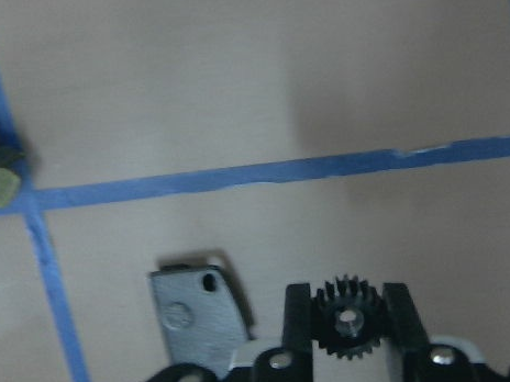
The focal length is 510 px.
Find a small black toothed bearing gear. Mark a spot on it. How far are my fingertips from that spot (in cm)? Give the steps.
Where the fingertips would meet: at (345, 314), depth ≈ 16.0 cm
Small black toothed bearing gear: at (348, 306), depth ≈ 14.5 cm
Ahead = object depth - fingertip depth = 14.5 - 16.0 = -1.5 cm
Right of the fingertips ≈ 0.0 cm
Down from the fingertips ≈ -0.8 cm
Distance = √(ahead² + right² + down²) = √((-1.5)² + 0.0² + (-0.8)²) = 1.7 cm
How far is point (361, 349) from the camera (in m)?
0.143
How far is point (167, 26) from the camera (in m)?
0.217
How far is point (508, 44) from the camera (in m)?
0.210
